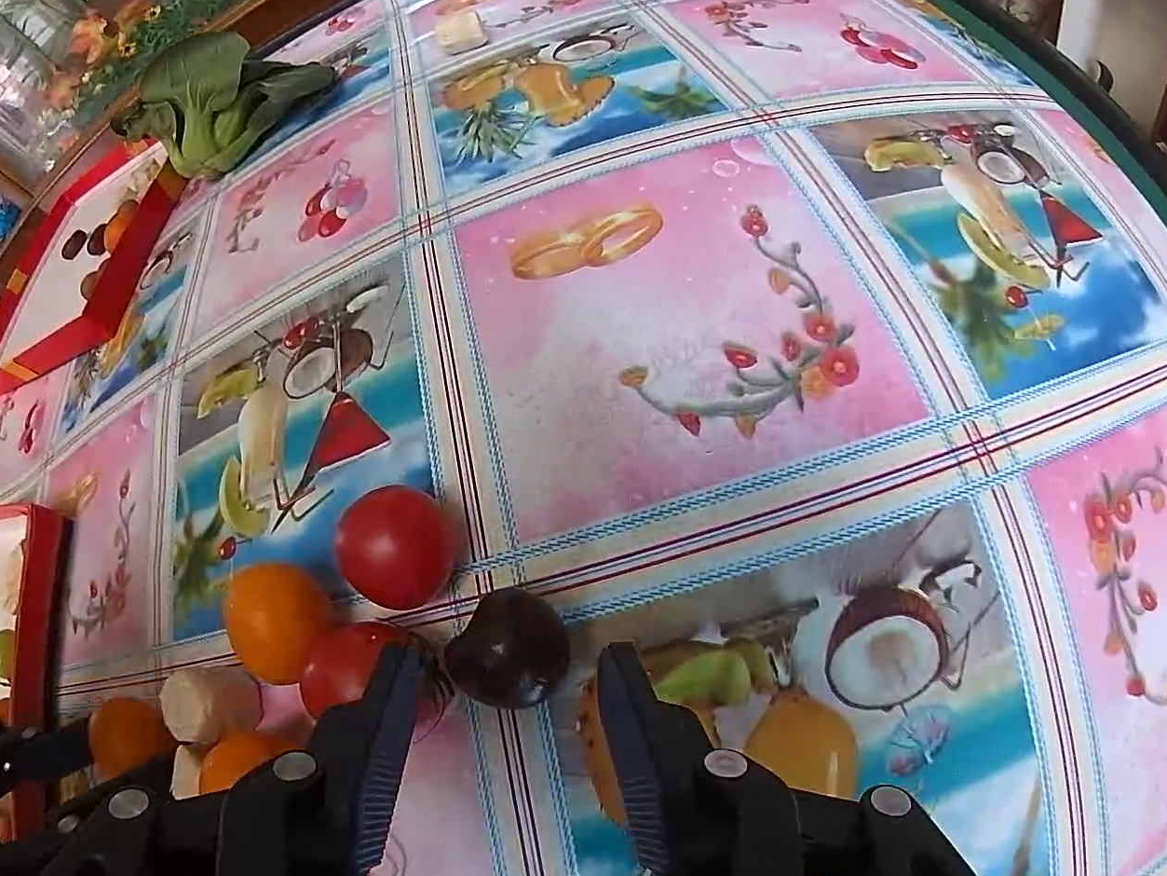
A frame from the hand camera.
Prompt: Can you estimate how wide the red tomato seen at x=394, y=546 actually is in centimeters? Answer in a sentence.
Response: The estimated width of the red tomato seen at x=394, y=546 is 3.1 centimetres.

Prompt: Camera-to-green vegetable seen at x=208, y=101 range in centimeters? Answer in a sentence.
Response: Along the camera's viewing axis, the green vegetable seen at x=208, y=101 is 25.9 centimetres out.

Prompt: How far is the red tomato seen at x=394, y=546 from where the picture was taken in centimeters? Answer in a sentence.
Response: In camera coordinates, the red tomato seen at x=394, y=546 has a depth of 14.0 centimetres.

